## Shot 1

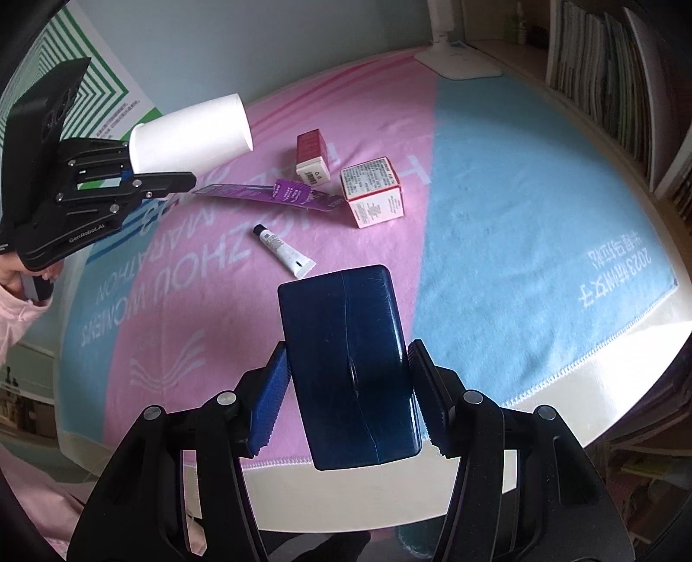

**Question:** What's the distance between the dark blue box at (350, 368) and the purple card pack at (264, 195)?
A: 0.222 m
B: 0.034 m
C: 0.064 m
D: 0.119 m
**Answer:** A

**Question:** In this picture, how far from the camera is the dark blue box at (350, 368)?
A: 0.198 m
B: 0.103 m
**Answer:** B

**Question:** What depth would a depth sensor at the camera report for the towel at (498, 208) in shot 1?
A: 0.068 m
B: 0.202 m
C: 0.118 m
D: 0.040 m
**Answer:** B

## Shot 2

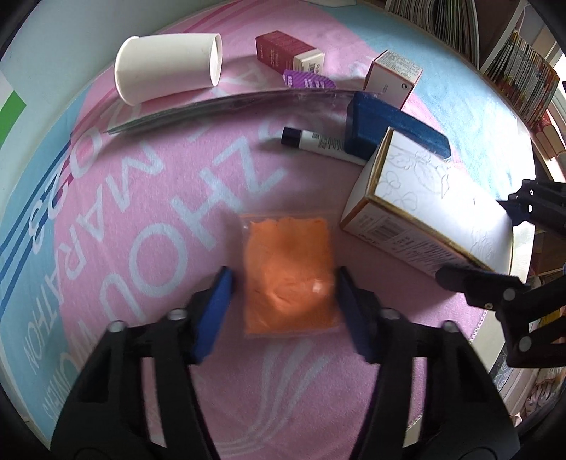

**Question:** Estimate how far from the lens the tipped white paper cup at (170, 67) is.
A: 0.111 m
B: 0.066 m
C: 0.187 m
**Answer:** A

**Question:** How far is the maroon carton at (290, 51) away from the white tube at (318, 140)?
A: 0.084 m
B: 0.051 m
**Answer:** A

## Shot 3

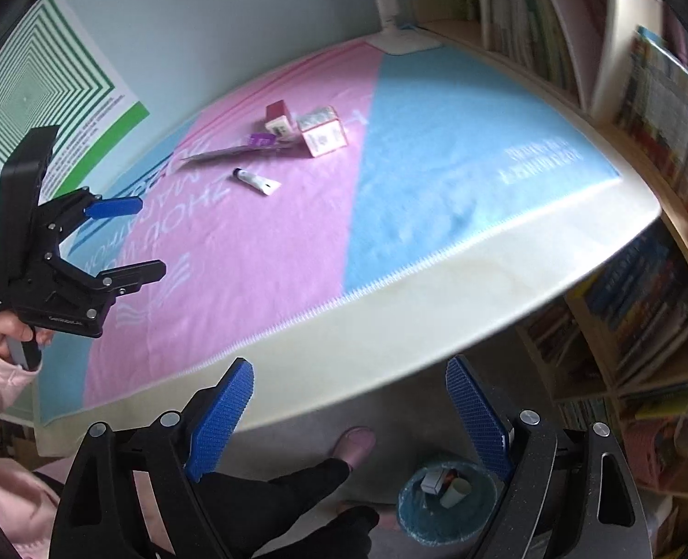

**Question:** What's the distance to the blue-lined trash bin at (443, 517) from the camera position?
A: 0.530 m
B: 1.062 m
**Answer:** A

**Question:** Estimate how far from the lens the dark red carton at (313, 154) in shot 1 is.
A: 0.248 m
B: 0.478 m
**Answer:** A

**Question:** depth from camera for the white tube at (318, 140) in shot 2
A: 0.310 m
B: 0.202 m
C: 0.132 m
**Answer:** C

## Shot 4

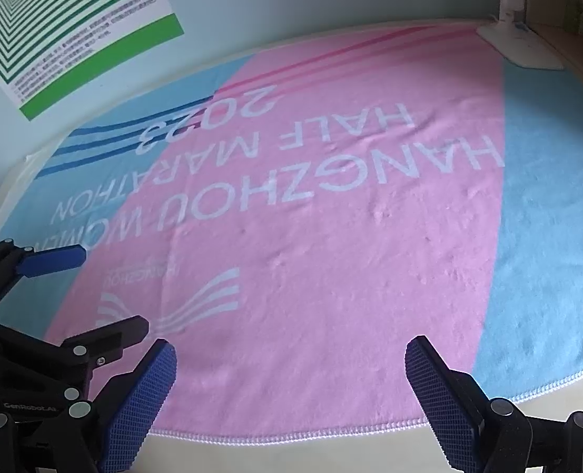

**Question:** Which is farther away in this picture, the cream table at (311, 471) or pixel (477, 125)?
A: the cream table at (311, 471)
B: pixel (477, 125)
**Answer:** B

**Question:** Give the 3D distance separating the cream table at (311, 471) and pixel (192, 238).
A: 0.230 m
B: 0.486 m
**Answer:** A

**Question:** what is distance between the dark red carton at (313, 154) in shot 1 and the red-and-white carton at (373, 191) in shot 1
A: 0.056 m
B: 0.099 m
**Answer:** B

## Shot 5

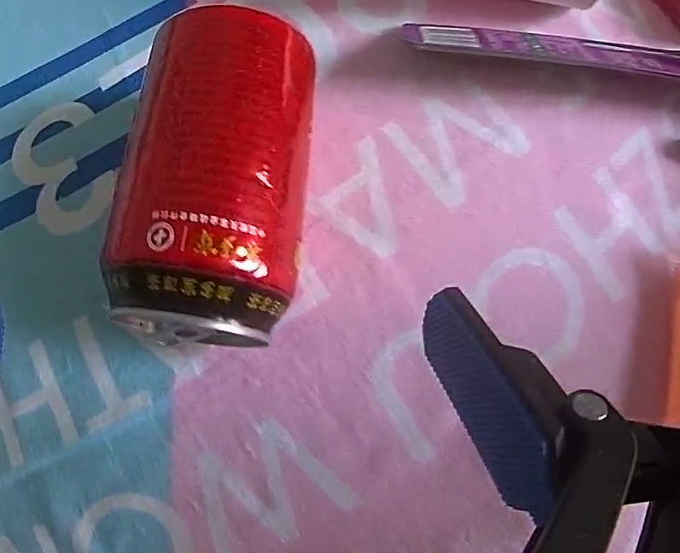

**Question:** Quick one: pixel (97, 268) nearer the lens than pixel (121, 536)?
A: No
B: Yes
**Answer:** A

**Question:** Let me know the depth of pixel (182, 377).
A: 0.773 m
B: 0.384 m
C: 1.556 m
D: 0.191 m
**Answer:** D

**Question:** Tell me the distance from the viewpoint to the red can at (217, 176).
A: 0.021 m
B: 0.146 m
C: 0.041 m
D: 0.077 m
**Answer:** B

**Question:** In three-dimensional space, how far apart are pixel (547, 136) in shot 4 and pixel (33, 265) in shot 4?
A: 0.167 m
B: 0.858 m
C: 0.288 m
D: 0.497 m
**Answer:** D

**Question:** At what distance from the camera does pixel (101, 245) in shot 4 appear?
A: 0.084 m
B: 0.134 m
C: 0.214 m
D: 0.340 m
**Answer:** D

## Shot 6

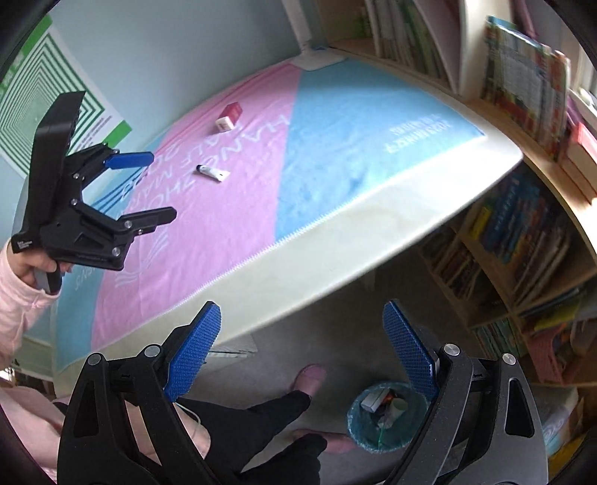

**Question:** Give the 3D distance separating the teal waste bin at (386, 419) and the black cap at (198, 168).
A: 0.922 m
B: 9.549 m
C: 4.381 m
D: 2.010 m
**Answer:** A

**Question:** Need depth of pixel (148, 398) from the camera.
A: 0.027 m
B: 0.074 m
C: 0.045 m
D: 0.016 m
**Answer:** C

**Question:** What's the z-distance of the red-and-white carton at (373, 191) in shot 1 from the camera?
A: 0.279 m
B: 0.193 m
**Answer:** B

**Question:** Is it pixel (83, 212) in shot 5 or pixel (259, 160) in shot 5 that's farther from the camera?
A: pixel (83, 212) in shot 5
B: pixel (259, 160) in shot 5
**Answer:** A

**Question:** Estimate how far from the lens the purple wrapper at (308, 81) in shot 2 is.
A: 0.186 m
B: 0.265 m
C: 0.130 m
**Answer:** C

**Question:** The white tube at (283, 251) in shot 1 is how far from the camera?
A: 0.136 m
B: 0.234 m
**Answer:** B

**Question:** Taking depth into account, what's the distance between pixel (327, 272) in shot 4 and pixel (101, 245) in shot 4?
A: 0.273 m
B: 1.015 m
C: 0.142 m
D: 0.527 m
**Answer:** A

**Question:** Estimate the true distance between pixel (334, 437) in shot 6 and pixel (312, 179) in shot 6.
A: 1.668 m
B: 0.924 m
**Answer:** B

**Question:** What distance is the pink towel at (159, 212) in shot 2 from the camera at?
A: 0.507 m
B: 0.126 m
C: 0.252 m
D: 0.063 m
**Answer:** B

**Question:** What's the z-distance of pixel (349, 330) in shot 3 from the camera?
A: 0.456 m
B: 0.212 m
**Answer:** B

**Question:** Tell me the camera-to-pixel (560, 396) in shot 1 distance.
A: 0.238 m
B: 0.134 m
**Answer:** B

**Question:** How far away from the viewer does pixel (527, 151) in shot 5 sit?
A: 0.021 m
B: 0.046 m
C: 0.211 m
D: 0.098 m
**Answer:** C

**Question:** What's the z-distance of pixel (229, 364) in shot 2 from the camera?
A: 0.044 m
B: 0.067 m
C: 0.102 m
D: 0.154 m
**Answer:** C

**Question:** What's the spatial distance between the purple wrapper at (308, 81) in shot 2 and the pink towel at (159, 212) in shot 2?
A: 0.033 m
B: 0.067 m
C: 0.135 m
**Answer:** C

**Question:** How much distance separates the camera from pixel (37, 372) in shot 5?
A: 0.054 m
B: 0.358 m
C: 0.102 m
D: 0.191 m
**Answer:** D

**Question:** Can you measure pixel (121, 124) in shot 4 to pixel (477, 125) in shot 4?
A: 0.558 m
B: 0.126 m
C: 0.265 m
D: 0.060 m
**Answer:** A

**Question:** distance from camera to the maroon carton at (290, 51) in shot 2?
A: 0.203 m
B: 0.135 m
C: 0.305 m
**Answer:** B

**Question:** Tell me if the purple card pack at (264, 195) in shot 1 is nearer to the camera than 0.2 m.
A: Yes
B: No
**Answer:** B

